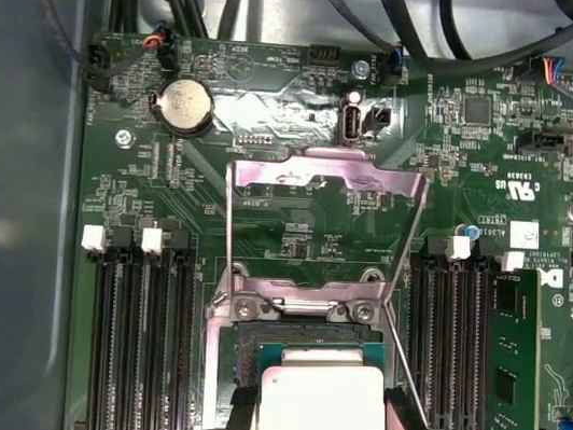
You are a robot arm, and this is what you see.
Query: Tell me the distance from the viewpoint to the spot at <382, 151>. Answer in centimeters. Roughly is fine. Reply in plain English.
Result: Looks like 18 cm.
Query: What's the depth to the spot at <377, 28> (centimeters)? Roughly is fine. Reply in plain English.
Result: It's 20 cm away.
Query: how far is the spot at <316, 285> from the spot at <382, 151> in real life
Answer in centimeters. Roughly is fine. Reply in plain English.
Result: That's roughly 6 cm.
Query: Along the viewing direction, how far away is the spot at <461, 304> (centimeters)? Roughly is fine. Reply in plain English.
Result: I'd estimate 17 cm.
